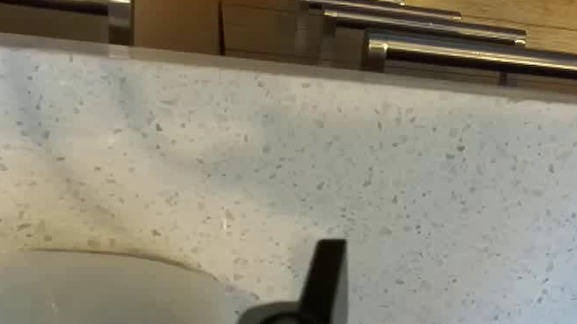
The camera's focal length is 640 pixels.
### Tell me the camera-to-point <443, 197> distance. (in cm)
30cm.

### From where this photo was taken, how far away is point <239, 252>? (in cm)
30cm.

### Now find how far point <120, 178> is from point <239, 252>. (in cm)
6cm.

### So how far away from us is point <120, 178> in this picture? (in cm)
28cm.

